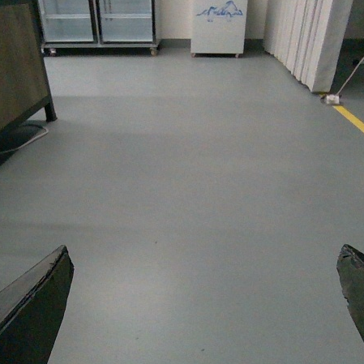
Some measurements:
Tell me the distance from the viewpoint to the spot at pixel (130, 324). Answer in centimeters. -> 74.5 cm
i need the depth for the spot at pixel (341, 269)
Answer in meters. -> 0.100 m
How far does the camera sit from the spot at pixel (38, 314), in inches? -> 3.1 in
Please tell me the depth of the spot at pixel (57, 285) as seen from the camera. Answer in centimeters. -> 8.7 cm
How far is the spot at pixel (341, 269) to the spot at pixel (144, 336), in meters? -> 0.709 m
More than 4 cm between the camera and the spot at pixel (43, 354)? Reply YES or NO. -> YES
